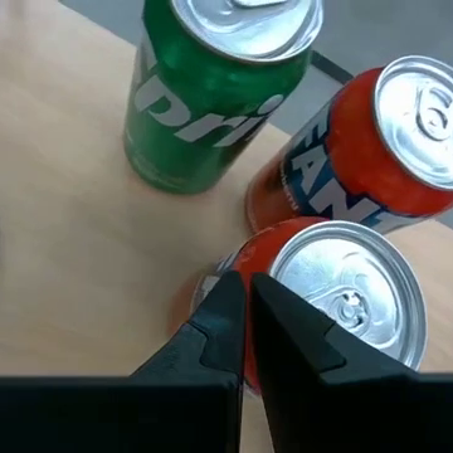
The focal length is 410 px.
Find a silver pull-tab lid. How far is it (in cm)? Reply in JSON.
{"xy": [436, 125], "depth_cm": 14.9}
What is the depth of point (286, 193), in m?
0.20
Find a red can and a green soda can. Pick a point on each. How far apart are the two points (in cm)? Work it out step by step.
Red can: at (383, 162), depth ≈ 14.5 cm
Green soda can: at (223, 55), depth ≈ 13.2 cm
Difference in the image plane ≈ 6.6 cm
Depth difference = 14.5 − 13.2 = 1.3 cm
Distance = √(difference in the image plane² + depth difference²) = √(6.6² + 1.3²) = 6.7 cm
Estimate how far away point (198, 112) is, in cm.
15.2
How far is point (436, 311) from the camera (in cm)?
27.6
